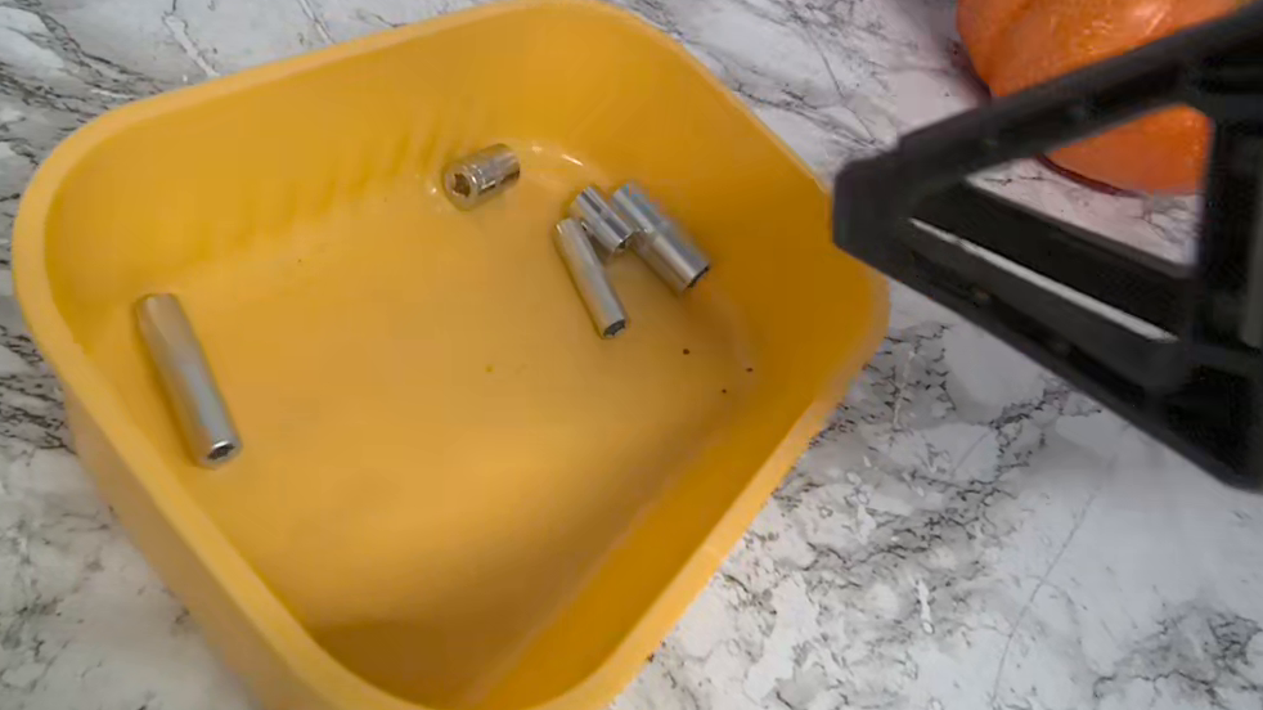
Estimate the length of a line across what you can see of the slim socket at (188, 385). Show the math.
Actual size ≈ 4.6 cm
Opposite edges: (151, 295), (221, 464)
Apparent size = √((221 − 151)² + (464 − 295)²) = 183 px
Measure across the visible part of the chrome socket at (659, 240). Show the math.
Actual size ≈ 4.3 cm
Opposite edges: (614, 193), (697, 280)
Apparent size = √((697 − 614)² + (280 − 193)²) = 120 px
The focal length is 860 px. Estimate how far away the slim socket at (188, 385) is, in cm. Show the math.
Depth = focal length × actual size / apparent size = 860 × 4.6 / 183 = 21.6 cm
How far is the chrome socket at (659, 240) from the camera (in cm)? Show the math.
Depth = focal length × actual size / apparent size = 860 × 4.3 / 120 = 30.8 cm
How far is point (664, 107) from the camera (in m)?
0.323
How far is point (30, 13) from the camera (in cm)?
27.4
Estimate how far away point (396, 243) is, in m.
0.279
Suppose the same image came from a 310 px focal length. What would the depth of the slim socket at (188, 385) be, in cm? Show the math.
Depth = focal length × actual size / apparent size = 310 × 4.6 / 183 = 7.8 cm
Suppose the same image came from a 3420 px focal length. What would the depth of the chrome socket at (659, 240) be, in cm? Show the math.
Depth = focal length × actual size / apparent size = 3420 × 4.3 / 120 = 122.5 cm
